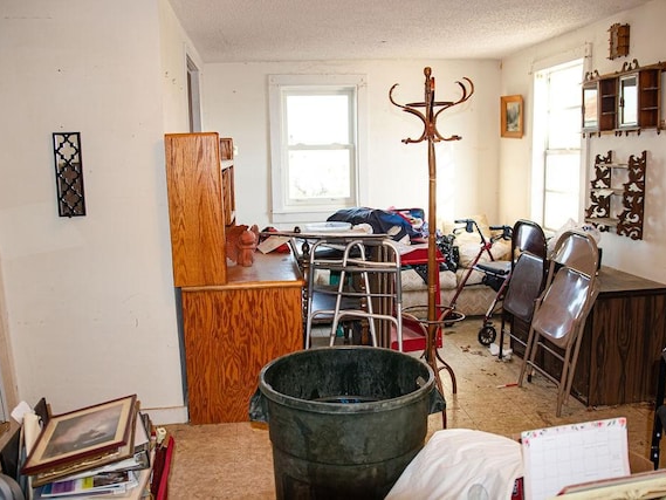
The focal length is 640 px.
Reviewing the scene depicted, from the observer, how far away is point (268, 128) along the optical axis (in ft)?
19.2

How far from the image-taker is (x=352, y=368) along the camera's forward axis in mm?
2267

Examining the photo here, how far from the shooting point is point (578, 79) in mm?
4753

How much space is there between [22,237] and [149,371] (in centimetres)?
94

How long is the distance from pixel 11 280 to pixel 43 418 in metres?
0.87

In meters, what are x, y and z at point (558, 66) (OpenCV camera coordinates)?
(1.72, -1.40, 4.87)

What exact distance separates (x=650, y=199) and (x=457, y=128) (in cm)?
260

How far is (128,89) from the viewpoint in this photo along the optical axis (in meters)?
3.19

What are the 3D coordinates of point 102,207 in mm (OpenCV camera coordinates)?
(-1175, -215, 3279)

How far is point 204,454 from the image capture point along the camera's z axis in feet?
10.3

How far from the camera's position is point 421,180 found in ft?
20.0

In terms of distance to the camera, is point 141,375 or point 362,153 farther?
point 362,153

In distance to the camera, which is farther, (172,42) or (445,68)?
(445,68)

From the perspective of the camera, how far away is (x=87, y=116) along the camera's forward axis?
3.20 metres

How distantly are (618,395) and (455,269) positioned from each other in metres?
1.91

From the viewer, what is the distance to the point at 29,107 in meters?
3.15

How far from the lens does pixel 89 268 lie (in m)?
3.32

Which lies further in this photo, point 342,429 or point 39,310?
point 39,310

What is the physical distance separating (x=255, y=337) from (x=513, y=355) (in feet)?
6.55

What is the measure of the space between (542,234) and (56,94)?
2.86 m

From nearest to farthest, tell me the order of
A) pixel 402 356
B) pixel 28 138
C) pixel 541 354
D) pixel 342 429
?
pixel 342 429
pixel 402 356
pixel 28 138
pixel 541 354

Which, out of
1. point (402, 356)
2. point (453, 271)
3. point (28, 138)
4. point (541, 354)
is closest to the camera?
point (402, 356)

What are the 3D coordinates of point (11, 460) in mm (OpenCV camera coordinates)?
(-1106, 724, 2212)
